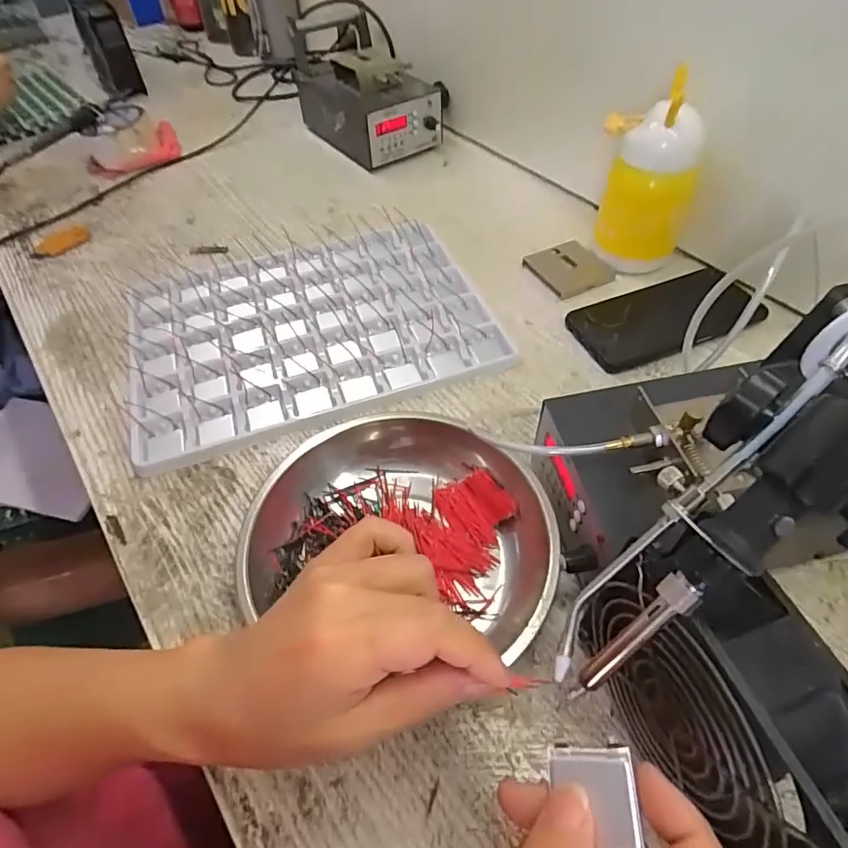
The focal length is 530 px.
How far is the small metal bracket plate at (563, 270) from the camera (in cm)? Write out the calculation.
Edges: (522, 259), (615, 275)
Actual size ≈ 9.4 cm
Size in the image = √((615 - 522)² + (275 - 259)²) = 94 px
Distance from the camera = focal length × actual size / size in the image = 530 × 9.4 / 94 = 53.0 cm
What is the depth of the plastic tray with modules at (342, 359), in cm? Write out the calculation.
Edges: (129, 445), (503, 331)
Actual size ≈ 35.4 cm
Size in the image = √((503 - 129)² + (445 - 331)²) = 391 px
Distance from the camera = focal length × actual size / size in the image = 530 × 35.4 / 391 = 48.0 cm
